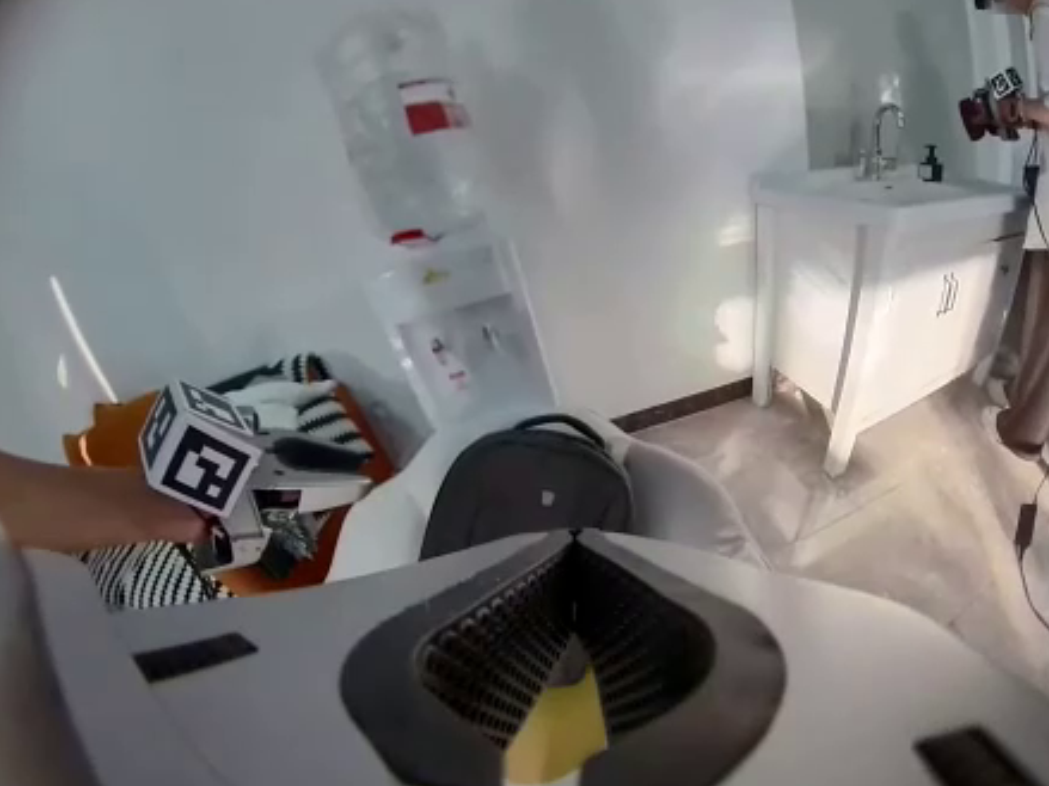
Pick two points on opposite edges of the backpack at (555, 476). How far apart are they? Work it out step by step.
True span ≈ 28.8 cm
Edges: (439, 493), (621, 468)
Span in the image = sqrt((621 - 439)^2 + (493 - 468)^2) = 184 px
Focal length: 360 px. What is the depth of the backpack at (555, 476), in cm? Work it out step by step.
Distance = focal length * true span / span in the image = 360 * 28.8 / 184 = 56.3 cm
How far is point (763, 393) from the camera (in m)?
1.245
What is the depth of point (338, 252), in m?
0.868
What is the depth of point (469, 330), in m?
0.718
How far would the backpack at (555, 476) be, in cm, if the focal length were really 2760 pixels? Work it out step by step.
Distance = focal length * true span / span in the image = 2760 * 28.8 / 184 = 432.0 cm
